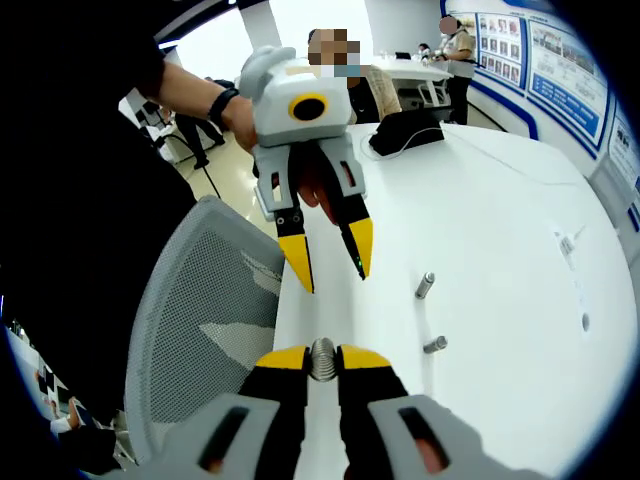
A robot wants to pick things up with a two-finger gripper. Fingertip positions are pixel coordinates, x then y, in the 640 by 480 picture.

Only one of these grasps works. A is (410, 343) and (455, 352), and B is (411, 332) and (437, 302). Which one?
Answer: A

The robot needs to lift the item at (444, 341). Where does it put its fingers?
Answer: [[416, 338], [451, 353]]

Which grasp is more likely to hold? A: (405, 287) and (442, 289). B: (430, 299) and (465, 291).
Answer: A

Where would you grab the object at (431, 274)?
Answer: [[405, 290], [442, 283]]

